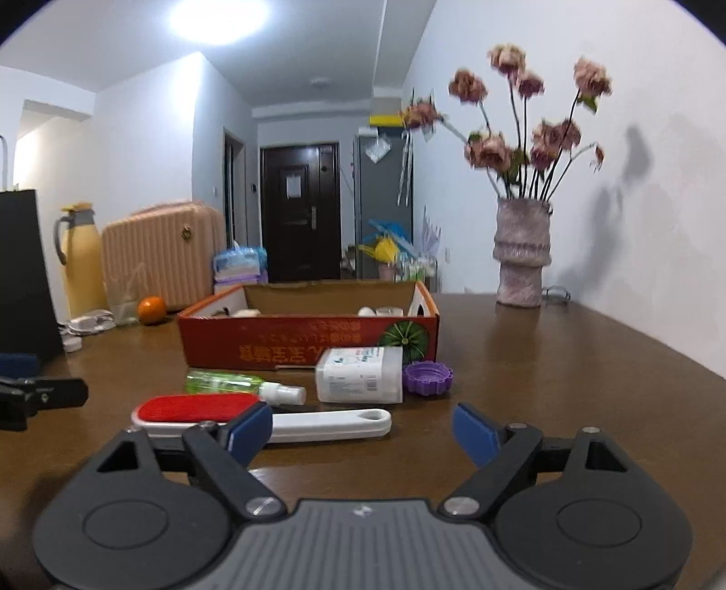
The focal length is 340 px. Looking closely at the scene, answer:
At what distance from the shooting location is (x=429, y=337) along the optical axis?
0.374 m

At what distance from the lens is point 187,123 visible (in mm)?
2256

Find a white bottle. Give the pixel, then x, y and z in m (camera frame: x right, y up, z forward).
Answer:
[360, 374], at (-0.005, -0.043, 0.307)

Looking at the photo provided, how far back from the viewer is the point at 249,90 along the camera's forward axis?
3.220 metres

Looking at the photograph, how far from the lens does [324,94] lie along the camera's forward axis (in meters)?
3.620

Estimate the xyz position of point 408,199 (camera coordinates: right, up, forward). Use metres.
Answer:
(0.405, 1.210, 3.039)

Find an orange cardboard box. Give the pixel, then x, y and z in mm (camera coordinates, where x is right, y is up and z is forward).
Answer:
(308,341), at (-64, -16, 380)

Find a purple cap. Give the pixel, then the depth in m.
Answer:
(428,377), 0.338 m

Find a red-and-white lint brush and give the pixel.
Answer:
[282,415]

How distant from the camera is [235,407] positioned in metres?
0.263

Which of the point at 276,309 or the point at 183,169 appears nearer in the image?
the point at 276,309

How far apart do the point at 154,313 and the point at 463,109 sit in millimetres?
1681

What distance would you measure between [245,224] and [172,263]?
383.2cm

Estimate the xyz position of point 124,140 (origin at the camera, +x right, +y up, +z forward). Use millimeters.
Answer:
(-2283, 1768, 2211)

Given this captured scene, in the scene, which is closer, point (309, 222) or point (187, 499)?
point (187, 499)

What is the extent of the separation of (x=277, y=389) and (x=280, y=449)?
0.071 metres

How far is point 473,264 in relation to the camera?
5.079 ft

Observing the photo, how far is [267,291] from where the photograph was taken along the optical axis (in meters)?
0.592

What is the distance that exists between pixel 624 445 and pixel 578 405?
78mm

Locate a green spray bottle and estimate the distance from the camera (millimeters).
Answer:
[231,384], 310 millimeters

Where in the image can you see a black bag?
(25, 272)

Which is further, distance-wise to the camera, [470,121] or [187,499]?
[470,121]

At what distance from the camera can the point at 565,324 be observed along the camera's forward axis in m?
0.562
